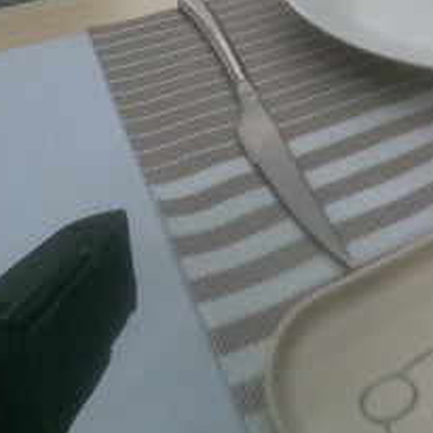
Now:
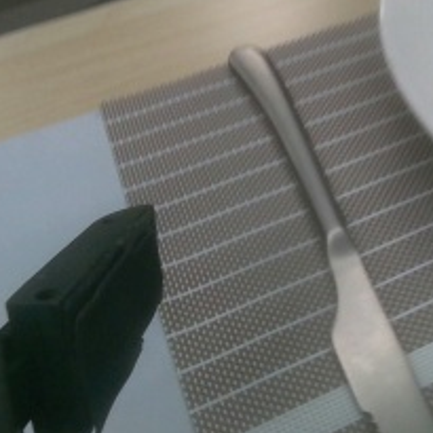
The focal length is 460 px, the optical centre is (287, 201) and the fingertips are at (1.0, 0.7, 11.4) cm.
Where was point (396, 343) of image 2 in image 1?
[278, 135]
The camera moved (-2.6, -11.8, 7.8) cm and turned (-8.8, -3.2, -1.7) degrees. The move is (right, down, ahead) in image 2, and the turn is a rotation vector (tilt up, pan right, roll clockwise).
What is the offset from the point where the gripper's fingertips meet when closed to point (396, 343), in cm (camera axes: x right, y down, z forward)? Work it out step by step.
Match in image 1: (278, 135)
Lens distortion: small
Without the rotation = (278, 135) rotated by (8.8, 3.2, 1.7) degrees = (307, 61)
Disparity in y = 61 − 343 = -282 px
Pixels from centre = 61 − 201 = -140 px
Depth = (focal length × move down − pixels from centre × move ahead) ÷ disparity = (460 × (-11.8) − (-140) × 7.8) ÷ (-282) = (-5428 − (-1092)) ÷ (-282) = -4336 ÷ (-282) = 15.4 cm
Right of the camera = (x − centre x) × depth ÷ focal length = (396 − 287) × 15.4 ÷ 460 = 3.6 cm
Down from the camera = (y − centre y) × depth ÷ focal length = (343 − 201) × 15.4 ÷ 460 = 4.8 cm
From the fingertips = (right, down, depth) − fingertips = (3.6, 4.8, 15.4) − (1.0, 0.7, 11.4) = (2.6, 4.1, 4.0) cm
Is that point where the fingertips would close? no
